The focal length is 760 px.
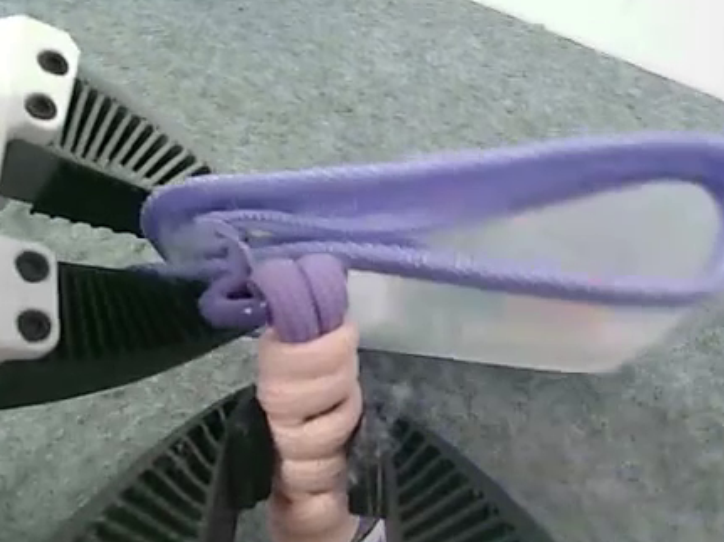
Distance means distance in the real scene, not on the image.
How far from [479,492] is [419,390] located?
0.726 feet

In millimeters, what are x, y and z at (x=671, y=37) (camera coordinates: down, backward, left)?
(-152, -495, -202)

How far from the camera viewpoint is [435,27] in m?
0.53

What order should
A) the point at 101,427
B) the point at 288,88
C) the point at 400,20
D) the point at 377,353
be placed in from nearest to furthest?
the point at 101,427
the point at 377,353
the point at 288,88
the point at 400,20

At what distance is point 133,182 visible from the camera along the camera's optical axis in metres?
0.16

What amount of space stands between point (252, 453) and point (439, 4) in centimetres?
49.7

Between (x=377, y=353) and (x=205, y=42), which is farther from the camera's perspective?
(x=205, y=42)

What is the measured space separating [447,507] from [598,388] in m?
0.25

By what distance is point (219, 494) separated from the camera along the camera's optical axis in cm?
10.4

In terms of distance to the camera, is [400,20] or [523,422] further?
[400,20]

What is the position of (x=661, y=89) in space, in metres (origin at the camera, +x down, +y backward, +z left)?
(-0.119, -0.496, -0.196)

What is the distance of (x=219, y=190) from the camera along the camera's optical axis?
0.14 meters

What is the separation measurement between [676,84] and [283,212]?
439mm

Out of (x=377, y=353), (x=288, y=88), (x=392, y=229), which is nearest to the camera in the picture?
(x=392, y=229)

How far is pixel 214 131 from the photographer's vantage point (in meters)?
0.43

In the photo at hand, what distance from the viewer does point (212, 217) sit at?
0.14 meters

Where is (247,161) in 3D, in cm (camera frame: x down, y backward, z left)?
(-6.0, -41.6, 6.3)

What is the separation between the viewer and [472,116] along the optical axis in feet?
1.51

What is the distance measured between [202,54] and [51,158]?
1.193 feet

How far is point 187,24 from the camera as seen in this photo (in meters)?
0.51

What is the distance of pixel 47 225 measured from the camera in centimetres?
37.3

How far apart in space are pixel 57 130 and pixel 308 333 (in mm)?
64
